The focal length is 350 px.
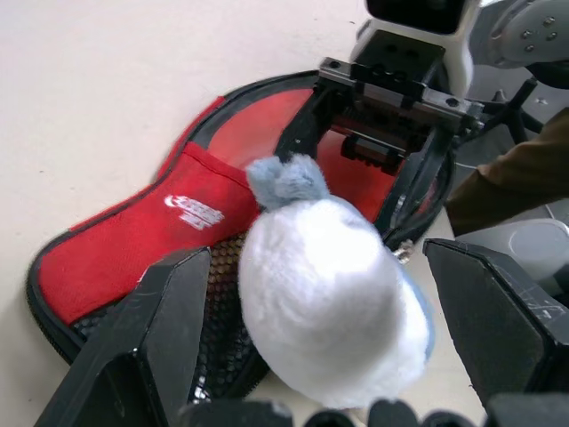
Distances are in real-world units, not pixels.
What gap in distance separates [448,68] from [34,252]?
20.9 cm

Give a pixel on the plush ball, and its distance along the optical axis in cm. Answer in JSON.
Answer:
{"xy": [329, 298], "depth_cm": 9.7}

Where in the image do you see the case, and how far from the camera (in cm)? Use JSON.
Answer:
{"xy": [133, 254], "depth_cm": 15.6}

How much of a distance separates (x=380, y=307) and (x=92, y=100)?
22.1 centimetres

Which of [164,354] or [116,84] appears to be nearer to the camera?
[164,354]

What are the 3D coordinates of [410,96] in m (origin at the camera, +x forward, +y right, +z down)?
(0.146, 0.053, -0.050)

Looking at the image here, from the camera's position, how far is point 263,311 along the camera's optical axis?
0.10 metres

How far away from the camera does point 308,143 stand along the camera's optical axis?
0.521ft

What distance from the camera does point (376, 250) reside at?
0.10 m

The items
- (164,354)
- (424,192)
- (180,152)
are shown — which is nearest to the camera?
(164,354)

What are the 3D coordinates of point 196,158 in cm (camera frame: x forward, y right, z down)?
(20.0, -5.0, -3.2)

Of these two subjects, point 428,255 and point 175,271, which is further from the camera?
point 428,255

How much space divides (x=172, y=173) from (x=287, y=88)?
11.7cm

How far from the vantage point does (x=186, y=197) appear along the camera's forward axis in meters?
0.18

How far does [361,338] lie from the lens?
3.88 inches

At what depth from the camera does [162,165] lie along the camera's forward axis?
20.0cm

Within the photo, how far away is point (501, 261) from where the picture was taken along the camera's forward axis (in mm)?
77

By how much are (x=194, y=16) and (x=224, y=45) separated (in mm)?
50

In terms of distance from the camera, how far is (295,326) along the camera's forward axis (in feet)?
0.32
